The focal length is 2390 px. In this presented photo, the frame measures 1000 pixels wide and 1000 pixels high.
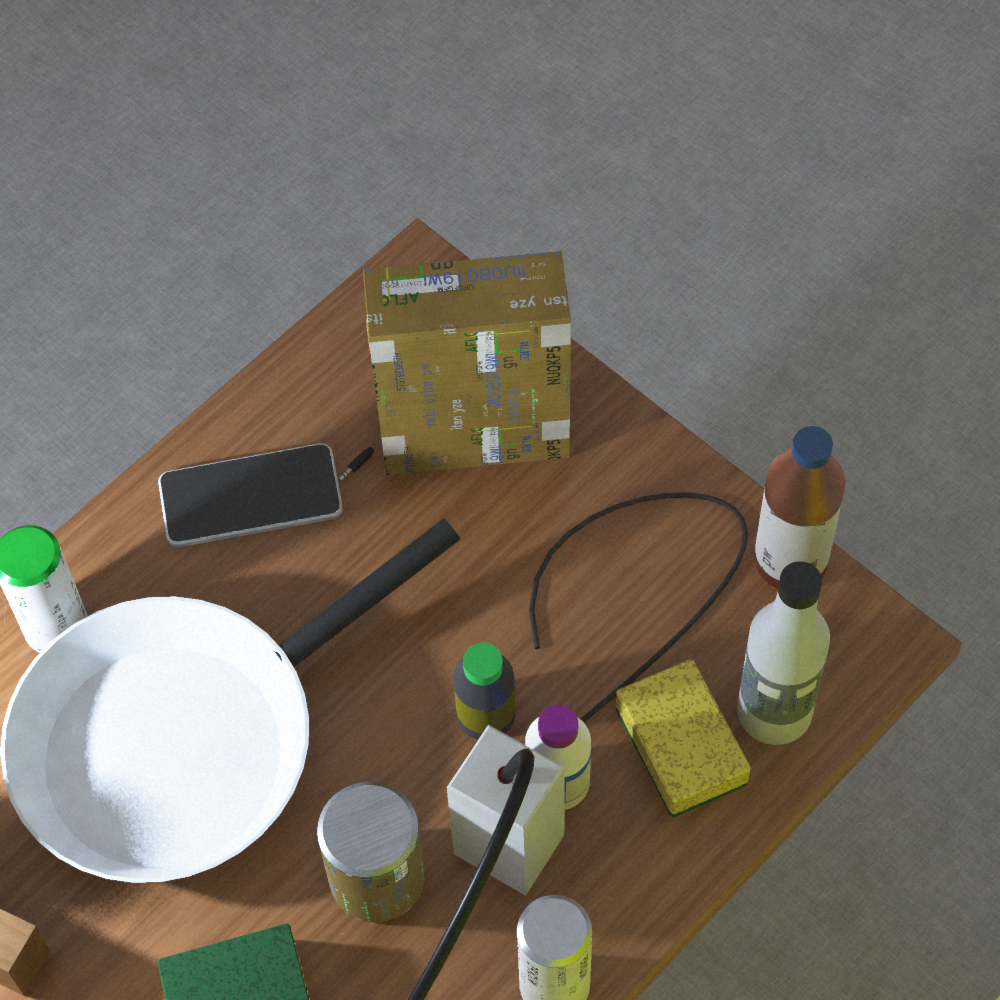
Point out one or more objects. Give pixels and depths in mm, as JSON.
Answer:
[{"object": "can", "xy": [554, 950], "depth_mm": 1671}, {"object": "bottle", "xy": [564, 748], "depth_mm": 1781}]

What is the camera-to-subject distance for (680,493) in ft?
6.53

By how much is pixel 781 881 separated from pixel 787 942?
0.224ft

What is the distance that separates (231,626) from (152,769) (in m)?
0.13

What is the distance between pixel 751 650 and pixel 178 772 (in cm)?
46.4

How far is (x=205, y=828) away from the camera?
185.8 cm

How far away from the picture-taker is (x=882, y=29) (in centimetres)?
313.4

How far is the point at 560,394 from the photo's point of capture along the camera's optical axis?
75.64 inches

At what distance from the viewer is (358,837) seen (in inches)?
68.49

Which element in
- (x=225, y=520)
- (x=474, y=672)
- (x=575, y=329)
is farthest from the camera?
(x=575, y=329)

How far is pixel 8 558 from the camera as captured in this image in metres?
1.83

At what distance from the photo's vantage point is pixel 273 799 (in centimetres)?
185.3

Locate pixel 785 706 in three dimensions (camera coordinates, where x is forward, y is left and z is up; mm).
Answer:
(1819, -218, -157)

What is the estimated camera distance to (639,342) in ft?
9.55

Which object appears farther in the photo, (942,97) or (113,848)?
(942,97)

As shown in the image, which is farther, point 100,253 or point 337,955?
point 100,253

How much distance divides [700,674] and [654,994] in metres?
0.75

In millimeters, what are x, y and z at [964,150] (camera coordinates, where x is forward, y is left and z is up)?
(3038, -592, 445)
